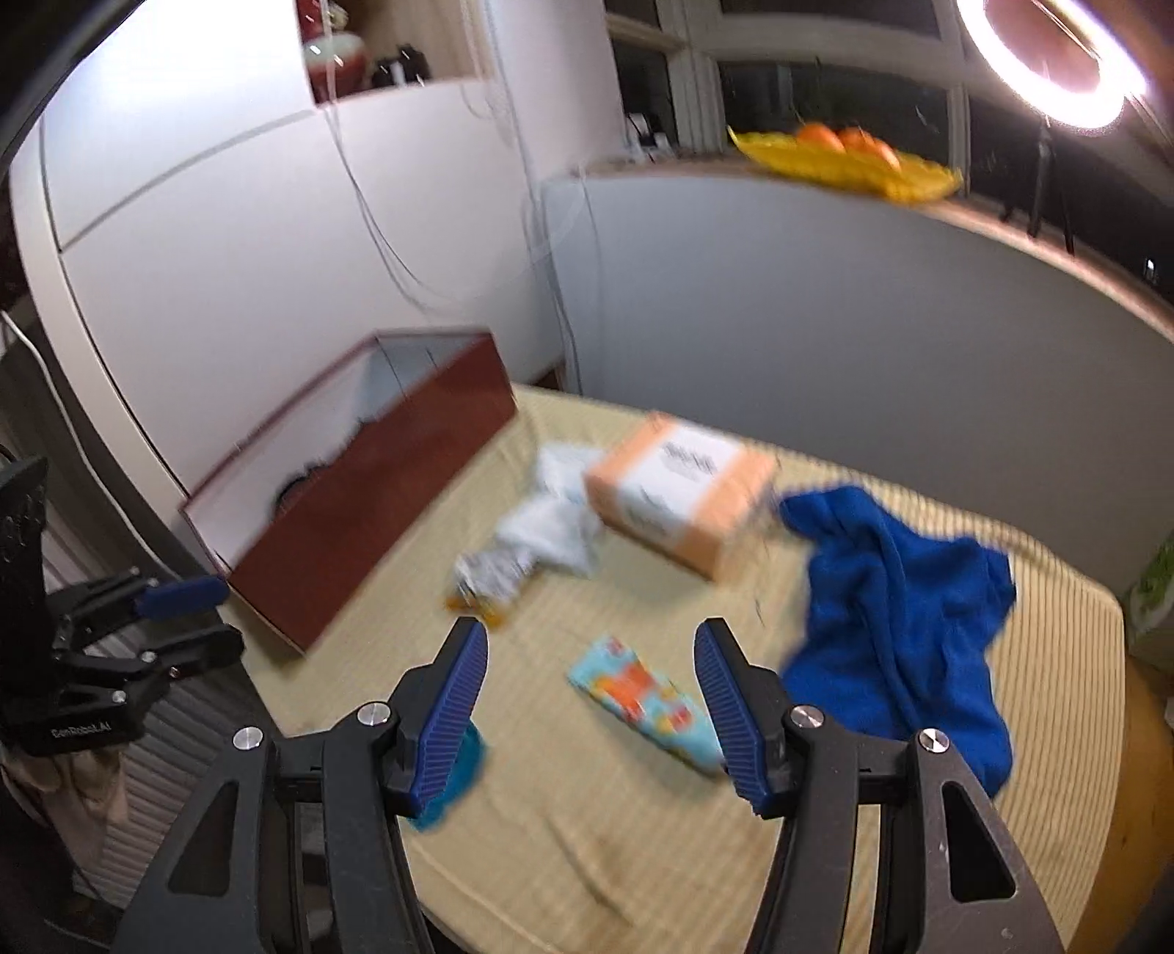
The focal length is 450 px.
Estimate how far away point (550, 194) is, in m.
0.569
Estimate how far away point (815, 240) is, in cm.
41.7
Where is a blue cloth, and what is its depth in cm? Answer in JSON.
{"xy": [907, 610], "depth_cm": 21.7}
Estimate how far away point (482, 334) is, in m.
0.384
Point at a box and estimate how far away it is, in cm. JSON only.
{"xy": [690, 492], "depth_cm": 27.7}
